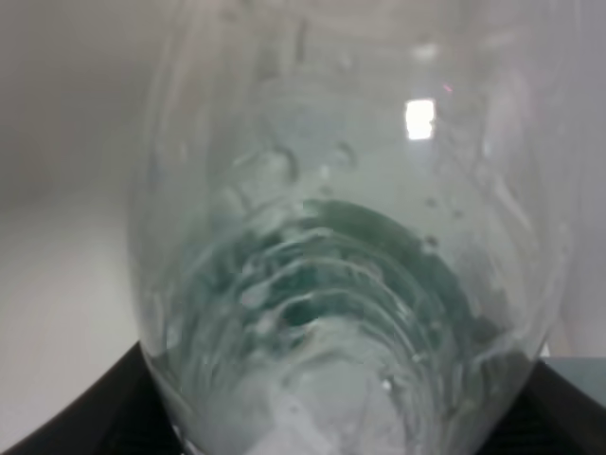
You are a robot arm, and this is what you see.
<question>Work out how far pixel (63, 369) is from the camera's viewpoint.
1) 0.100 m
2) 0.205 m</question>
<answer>2</answer>
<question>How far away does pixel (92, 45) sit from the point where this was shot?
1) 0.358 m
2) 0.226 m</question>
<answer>2</answer>
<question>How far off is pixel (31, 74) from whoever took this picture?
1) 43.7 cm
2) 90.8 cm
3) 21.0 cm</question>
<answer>3</answer>
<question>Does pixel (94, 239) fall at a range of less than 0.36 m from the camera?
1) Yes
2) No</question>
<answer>1</answer>
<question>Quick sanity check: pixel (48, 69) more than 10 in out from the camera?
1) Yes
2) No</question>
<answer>2</answer>
